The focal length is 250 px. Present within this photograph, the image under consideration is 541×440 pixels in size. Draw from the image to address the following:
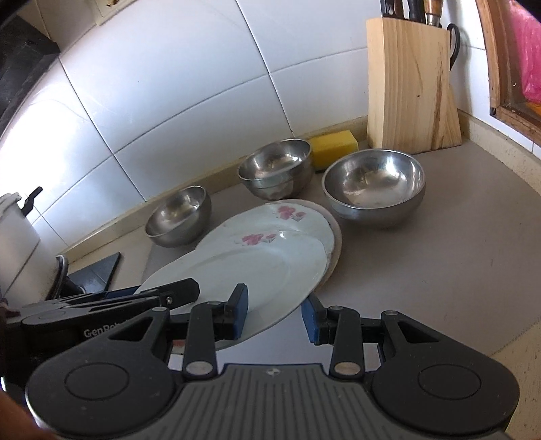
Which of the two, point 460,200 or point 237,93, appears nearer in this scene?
point 460,200

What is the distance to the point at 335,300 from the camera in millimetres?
220

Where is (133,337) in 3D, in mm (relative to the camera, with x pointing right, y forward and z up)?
(-48, 72, -36)

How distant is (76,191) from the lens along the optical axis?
0.44 meters

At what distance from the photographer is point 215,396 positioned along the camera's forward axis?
4.5 cm

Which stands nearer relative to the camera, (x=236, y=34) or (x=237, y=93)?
(x=236, y=34)

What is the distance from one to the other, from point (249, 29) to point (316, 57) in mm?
120

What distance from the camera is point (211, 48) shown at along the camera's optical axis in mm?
311

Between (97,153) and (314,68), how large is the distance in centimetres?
44.4

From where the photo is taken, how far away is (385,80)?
264 mm

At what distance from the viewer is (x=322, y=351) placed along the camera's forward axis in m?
0.18

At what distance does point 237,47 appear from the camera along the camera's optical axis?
315 mm

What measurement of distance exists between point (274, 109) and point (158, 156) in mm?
231

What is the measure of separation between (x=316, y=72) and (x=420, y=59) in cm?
17.7

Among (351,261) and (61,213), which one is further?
(61,213)

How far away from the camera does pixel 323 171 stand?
0.39m

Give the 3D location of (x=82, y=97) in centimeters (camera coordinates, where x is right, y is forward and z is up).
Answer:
(-35.7, 31.5, 25.6)

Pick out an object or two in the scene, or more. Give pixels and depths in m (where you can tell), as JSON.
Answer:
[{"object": "white flowered plate", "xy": [257, 271]}, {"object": "pot", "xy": [17, 234]}, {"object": "yellow sponge", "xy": [333, 146], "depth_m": 0.359}, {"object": "wooden knife block", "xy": [411, 81], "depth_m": 0.258}]
